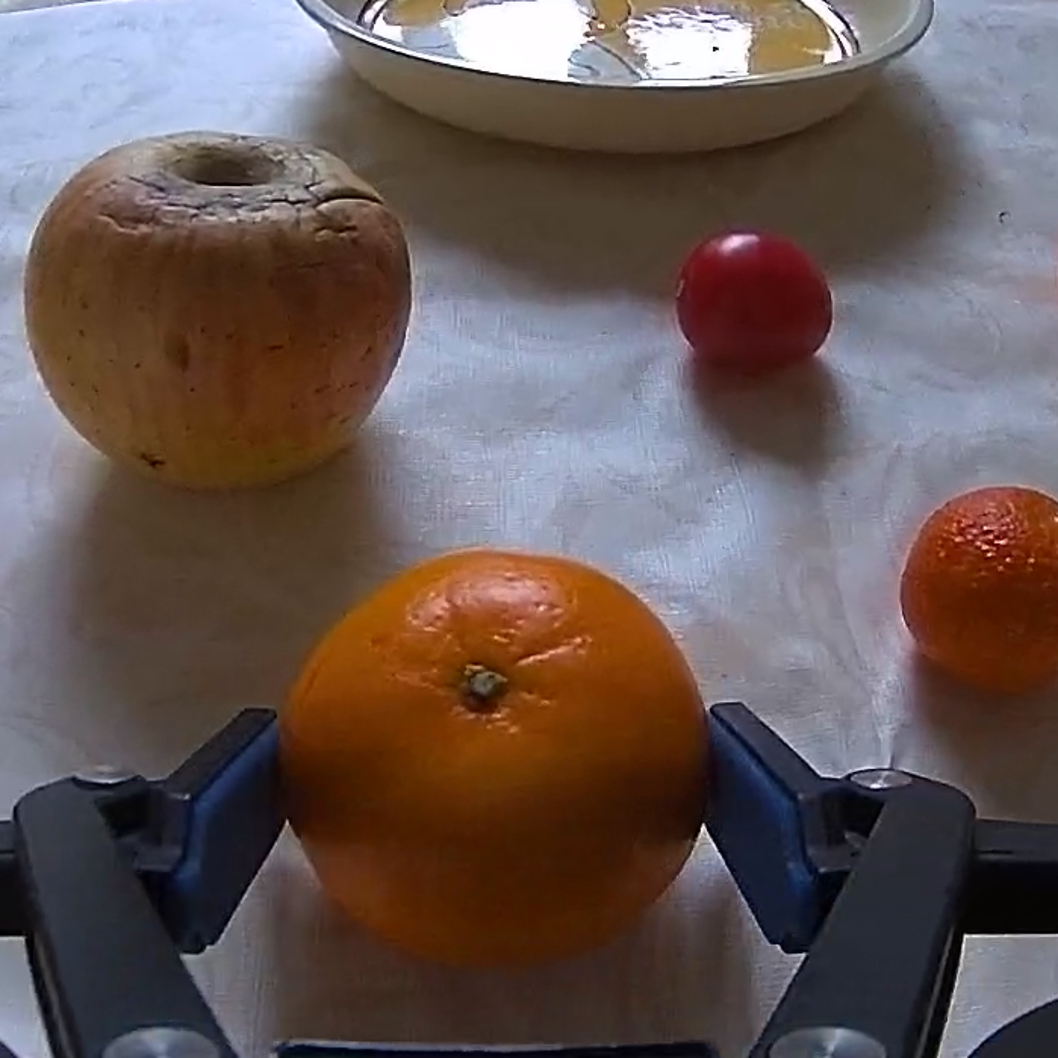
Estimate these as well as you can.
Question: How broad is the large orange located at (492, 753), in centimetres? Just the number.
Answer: 5.1

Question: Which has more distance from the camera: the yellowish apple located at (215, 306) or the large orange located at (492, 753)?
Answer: yellowish apple

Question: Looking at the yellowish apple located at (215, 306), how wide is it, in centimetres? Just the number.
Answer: 6.7

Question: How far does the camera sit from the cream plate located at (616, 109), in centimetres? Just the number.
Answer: 25.8

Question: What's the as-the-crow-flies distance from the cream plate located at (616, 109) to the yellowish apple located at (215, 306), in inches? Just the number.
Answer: 5.1

